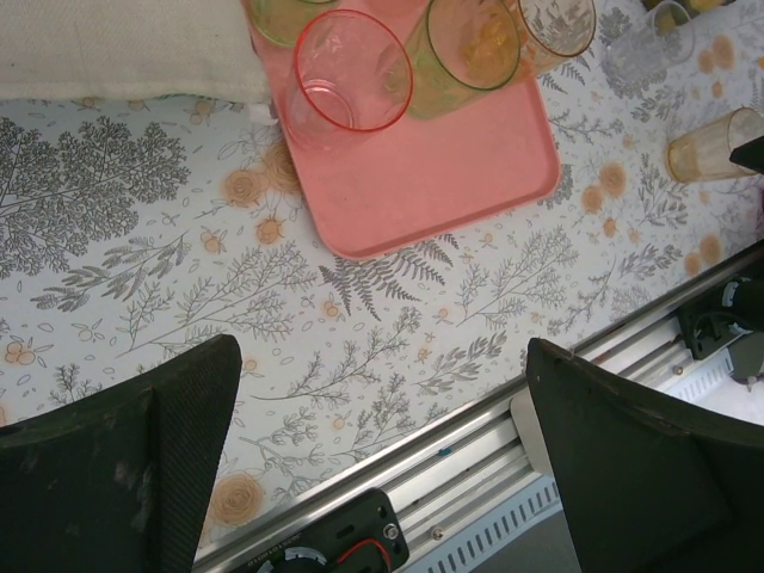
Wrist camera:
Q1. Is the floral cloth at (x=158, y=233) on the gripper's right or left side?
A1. left

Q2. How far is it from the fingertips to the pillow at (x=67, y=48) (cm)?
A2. 23.8

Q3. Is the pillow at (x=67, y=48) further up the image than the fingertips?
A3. yes

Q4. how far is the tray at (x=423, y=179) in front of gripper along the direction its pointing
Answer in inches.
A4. 10.6

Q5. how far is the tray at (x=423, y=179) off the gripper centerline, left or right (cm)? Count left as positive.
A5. -3.7

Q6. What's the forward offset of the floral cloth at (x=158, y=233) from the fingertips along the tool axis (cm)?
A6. 16.9

